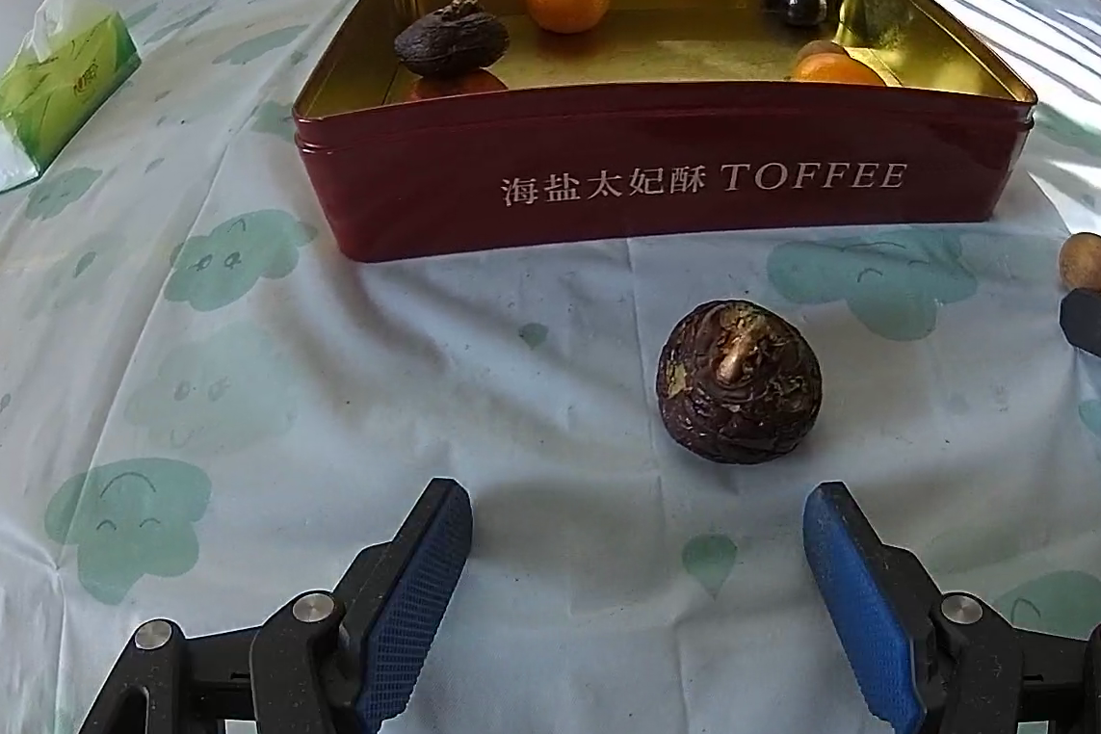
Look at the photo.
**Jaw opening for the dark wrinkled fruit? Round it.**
4cm

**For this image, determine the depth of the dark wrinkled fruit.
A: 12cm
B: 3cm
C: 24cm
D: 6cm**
A

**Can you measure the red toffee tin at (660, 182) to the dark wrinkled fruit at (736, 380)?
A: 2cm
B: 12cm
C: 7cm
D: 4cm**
C

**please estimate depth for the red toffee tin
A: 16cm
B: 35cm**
A

